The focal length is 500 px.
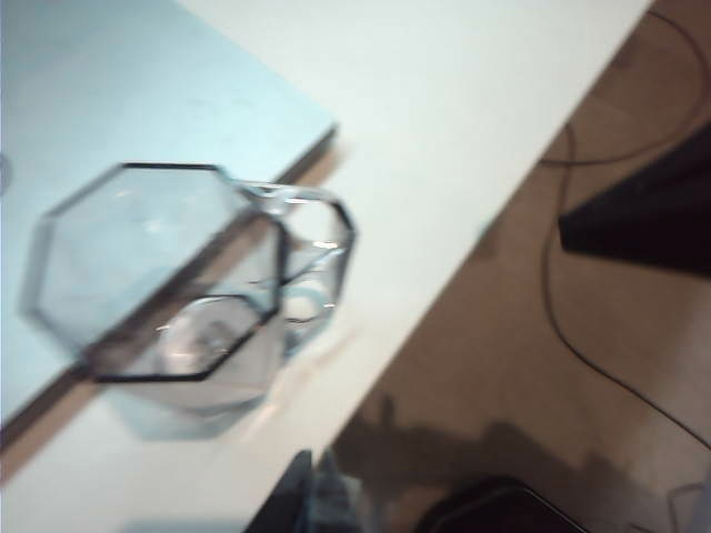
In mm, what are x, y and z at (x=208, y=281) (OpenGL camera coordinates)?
(-82, -7, -265)

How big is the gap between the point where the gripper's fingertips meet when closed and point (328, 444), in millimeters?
153

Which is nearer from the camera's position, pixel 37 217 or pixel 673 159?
pixel 673 159

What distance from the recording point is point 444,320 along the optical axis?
1.05 meters

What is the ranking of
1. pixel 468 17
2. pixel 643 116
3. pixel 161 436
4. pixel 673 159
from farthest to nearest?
pixel 643 116, pixel 468 17, pixel 161 436, pixel 673 159

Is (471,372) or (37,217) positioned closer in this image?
(37,217)

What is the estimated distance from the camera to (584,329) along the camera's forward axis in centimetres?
105.9

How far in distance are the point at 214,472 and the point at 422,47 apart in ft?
0.97

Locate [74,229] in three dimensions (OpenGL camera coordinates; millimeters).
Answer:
(-102, 14, -178)

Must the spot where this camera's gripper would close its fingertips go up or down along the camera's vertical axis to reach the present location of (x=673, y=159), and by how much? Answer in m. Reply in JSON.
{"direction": "up", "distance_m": 0.071}

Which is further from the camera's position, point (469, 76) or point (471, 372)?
point (471, 372)

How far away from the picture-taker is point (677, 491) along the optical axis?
0.94 metres

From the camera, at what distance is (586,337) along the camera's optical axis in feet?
3.45

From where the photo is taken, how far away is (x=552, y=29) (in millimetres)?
372

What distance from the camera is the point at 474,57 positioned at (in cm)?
35.3

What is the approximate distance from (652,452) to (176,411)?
3.321 ft

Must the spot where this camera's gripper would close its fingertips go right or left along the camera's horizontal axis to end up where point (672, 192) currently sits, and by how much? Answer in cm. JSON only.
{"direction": "right", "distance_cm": 9.9}

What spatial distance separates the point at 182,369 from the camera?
0.809 ft

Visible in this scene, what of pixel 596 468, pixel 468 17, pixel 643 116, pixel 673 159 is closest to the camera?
pixel 673 159

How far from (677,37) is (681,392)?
1.06 m

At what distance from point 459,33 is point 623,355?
35.28 inches

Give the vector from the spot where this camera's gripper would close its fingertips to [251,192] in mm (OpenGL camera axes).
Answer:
(-30, 64, -81)

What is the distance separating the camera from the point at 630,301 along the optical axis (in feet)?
3.59

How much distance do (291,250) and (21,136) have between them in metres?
0.19

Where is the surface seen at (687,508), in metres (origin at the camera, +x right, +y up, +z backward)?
(0.597, -0.446, -0.933)

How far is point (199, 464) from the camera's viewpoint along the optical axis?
0.23 metres

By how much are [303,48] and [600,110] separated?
119.8 cm
